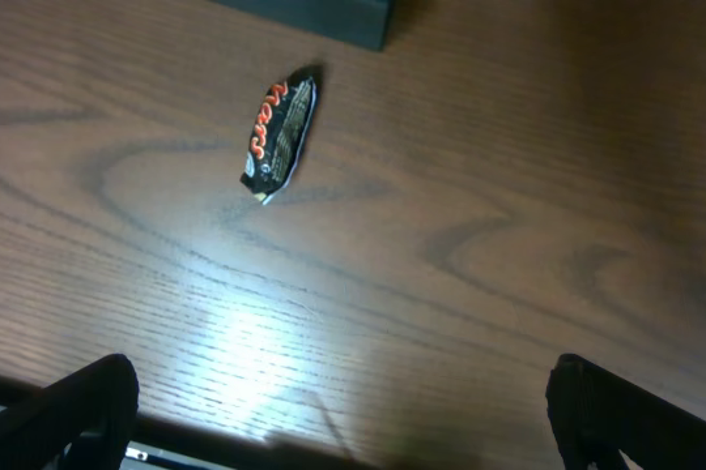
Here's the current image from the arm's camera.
### In this image, is the dark chocolate bar @ (286, 110) less than 41 cm from the tips of the fingers? Answer yes or no.
yes

